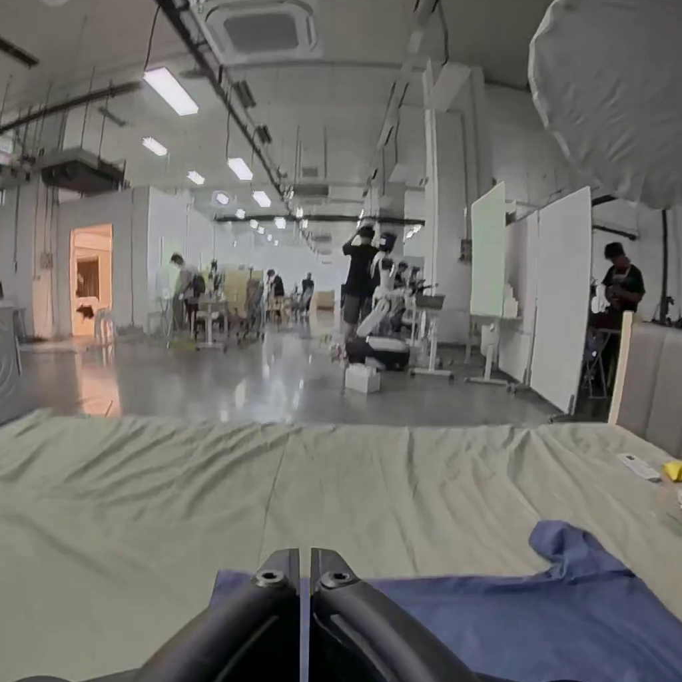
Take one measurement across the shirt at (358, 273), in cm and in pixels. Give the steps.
Physical size ~ 61.4 cm
Endpoints: (357, 295), (361, 243)
Apparent size = sqrt((361 - 357)**2 + (295 - 243)**2) = 52 px
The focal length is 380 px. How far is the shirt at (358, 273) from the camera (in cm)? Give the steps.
Distance = focal length * physical size / apparent size = 380 * 61.4 / 52 = 448.7 cm
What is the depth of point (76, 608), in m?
0.36
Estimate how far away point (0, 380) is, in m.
2.04
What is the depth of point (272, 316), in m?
6.92
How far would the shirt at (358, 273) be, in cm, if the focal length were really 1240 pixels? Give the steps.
Distance = focal length * physical size / apparent size = 1240 * 61.4 / 52 = 1464.2 cm
